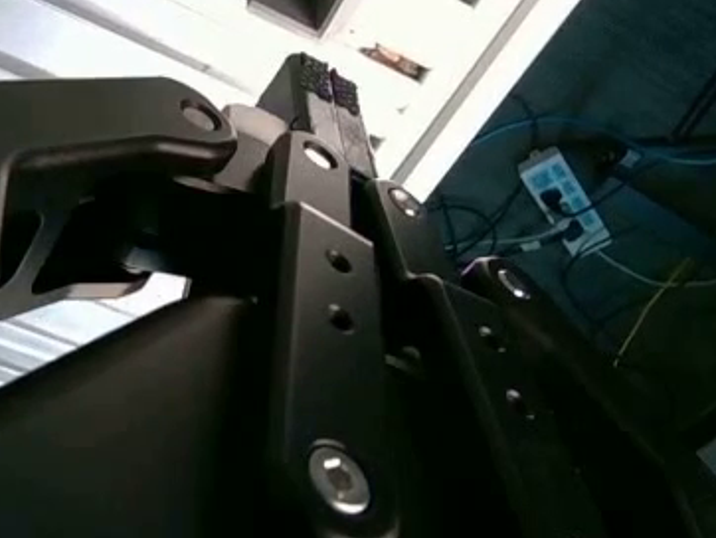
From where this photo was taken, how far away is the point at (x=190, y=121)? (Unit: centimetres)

11.4

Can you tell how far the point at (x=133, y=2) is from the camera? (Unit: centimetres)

32.1

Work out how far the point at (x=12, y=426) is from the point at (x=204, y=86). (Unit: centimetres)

30.5

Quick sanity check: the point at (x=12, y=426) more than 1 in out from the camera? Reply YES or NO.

YES

